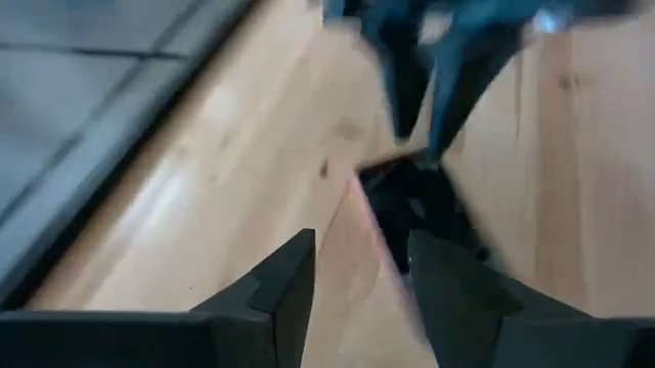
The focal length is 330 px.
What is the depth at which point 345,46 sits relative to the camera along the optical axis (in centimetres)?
40.1

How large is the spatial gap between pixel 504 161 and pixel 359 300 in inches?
6.50

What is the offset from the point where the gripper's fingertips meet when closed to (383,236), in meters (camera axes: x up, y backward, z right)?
(-0.020, -0.147, 0.031)

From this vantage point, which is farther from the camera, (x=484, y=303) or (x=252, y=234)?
(x=252, y=234)

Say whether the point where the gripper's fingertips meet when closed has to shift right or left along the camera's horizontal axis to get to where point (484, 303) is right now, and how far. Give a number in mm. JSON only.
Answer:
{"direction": "right", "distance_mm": 19}

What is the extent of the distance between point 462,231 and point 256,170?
7.42 inches

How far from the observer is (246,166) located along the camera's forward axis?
1.053 ft

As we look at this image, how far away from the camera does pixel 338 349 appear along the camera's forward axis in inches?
8.58

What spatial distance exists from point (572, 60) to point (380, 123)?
201 mm

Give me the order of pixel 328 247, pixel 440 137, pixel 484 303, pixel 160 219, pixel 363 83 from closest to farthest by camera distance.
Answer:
pixel 484 303 → pixel 440 137 → pixel 328 247 → pixel 160 219 → pixel 363 83

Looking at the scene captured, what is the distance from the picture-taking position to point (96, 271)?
0.930ft

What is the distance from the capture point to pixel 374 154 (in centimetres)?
30.1

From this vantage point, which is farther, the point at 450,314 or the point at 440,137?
the point at 440,137

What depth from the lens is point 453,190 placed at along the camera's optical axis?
0.876 feet

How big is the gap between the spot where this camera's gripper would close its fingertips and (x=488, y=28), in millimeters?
119

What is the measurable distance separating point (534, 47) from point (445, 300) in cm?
36.7

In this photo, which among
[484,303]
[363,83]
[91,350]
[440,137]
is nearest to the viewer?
[91,350]

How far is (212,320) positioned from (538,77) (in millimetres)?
377

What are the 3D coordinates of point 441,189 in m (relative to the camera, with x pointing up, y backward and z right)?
(-0.002, -0.270, 0.091)

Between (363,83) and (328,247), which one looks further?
(363,83)

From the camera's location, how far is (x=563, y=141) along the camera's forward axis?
0.28 meters

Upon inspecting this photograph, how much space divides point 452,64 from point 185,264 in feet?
0.81

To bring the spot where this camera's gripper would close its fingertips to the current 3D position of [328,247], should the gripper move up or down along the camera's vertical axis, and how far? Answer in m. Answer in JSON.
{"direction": "down", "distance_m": 0.029}

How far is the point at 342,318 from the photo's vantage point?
228 millimetres

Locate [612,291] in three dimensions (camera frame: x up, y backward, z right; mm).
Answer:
(-67, -208, 180)

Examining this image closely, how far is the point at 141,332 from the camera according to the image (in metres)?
0.04

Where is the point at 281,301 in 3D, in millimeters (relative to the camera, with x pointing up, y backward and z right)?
(-21, -62, -9)
